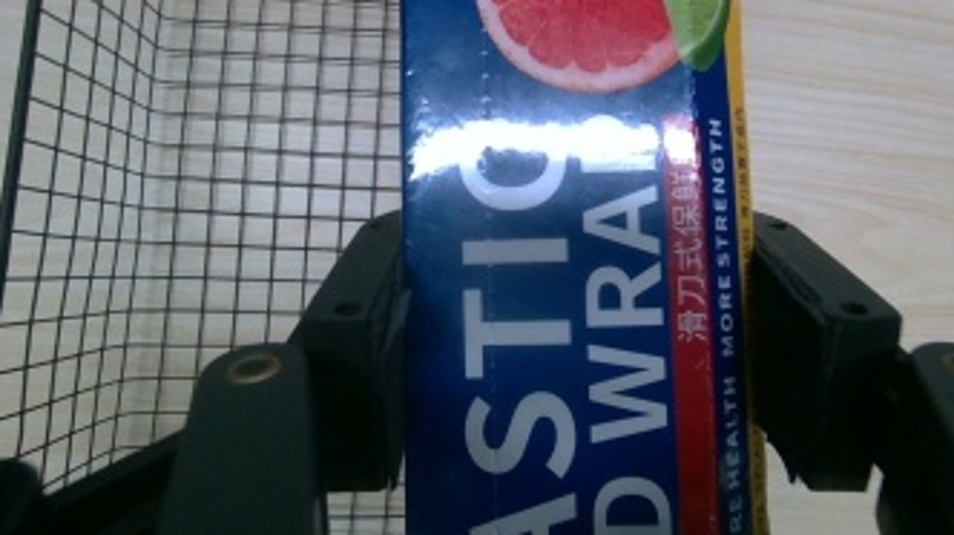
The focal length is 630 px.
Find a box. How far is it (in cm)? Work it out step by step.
Location: (584, 447)
Edge pixels: (406, 216), (748, 212)
Span in the image = sqrt((748 - 406)**2 + (216 - 212)**2) = 342 px
Real span ~ 4.3 cm
Distance = focal length * real span / span in the image = 630 * 4.3 / 342 = 7.9 cm
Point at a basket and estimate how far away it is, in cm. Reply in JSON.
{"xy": [205, 153], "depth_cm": 25.0}
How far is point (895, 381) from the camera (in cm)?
6.7
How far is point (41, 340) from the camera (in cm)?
23.8
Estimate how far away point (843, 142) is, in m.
0.276
